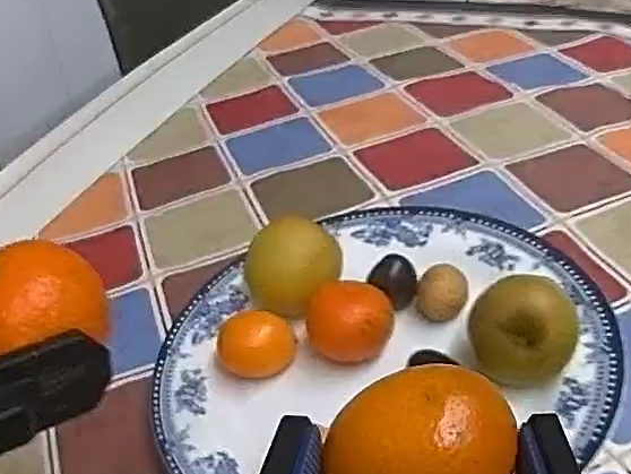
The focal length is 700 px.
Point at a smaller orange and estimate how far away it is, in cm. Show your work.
Position in the image: (252, 338)
Endpoints: (216, 343), (295, 343)
Apparent size = 295 - 216 = 79 px
Physical size ≈ 3.6 cm
Depth = focal length * physical size / apparent size = 700 * 3.6 / 79 = 31.9 cm
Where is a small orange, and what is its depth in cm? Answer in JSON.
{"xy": [33, 292], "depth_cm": 13.6}
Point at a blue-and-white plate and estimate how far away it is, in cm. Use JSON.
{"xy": [215, 420], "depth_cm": 29.4}
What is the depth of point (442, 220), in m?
0.389
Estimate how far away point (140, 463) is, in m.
0.285
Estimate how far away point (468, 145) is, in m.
0.477
